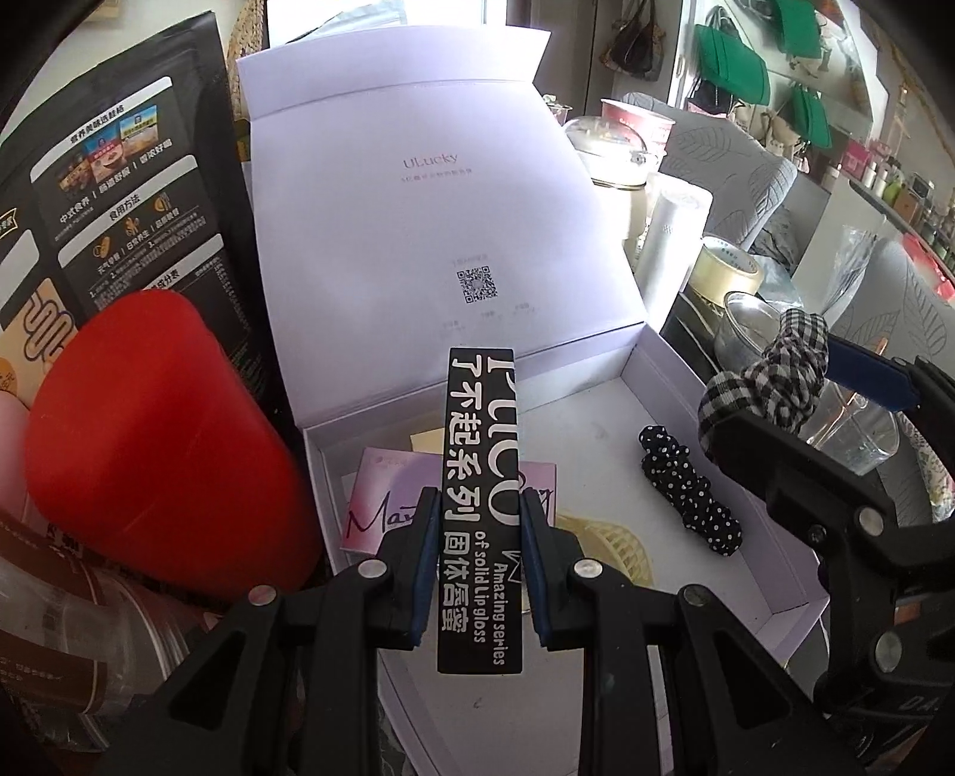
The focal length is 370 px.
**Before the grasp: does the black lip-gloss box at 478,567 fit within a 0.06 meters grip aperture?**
Yes.

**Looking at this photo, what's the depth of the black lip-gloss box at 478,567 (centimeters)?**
10.3 centimeters from the camera.

